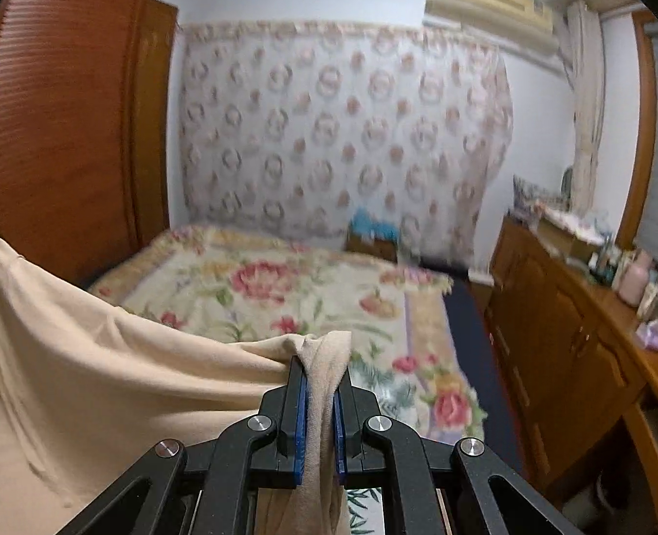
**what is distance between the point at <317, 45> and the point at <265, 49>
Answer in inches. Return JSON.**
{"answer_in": 13.7}

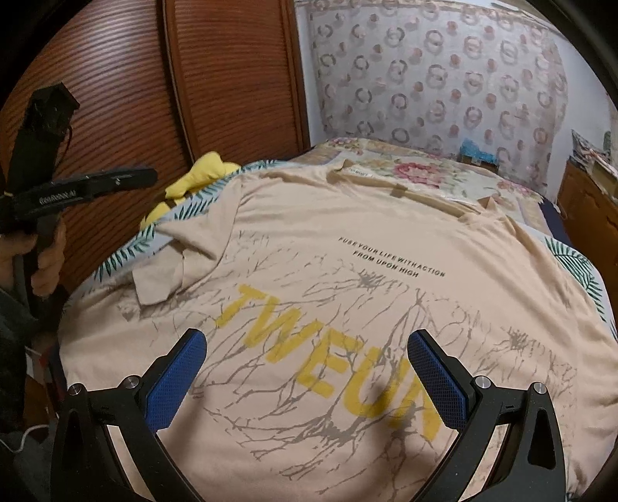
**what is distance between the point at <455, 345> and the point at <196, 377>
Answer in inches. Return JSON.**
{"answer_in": 8.0}

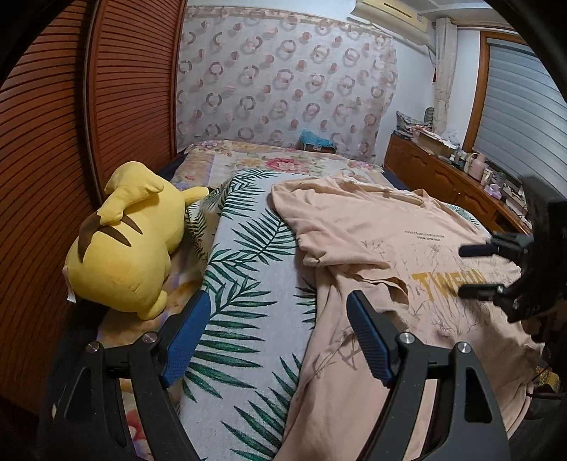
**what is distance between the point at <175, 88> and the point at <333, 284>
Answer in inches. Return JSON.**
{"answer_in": 50.5}

